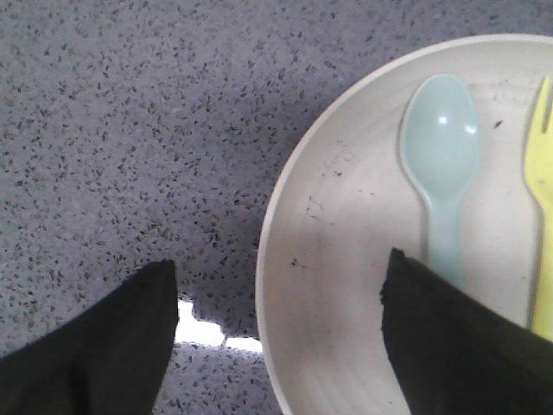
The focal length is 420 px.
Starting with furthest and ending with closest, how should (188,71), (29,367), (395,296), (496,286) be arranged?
(188,71) > (496,286) > (395,296) > (29,367)

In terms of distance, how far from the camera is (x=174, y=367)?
18.6 centimetres

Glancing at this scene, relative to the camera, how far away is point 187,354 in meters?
0.187

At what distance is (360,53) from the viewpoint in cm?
20.1

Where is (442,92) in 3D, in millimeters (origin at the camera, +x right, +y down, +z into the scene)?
(71, -41, 182)

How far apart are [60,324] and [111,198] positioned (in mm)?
60

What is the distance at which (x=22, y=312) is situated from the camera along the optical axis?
194 millimetres

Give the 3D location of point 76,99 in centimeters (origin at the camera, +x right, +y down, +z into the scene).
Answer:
(-9.7, -4.3, 20.6)

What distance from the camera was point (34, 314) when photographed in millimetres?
193

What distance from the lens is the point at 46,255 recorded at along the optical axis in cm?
19.7

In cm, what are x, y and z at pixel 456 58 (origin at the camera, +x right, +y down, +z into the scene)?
(7.5, -5.4, 17.8)

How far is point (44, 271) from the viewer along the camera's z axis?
19.6cm

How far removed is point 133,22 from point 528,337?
0.207 m

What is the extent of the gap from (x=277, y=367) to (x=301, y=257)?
0.155ft

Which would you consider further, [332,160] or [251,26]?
[251,26]

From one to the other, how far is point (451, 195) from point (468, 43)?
62 mm

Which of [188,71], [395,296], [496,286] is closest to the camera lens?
[395,296]

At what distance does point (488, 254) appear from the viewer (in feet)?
0.604

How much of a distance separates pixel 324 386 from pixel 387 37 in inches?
6.22

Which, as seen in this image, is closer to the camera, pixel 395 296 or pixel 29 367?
pixel 29 367

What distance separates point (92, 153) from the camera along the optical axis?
0.661 feet

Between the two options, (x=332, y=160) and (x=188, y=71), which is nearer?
(x=332, y=160)

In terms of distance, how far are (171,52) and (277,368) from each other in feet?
0.492
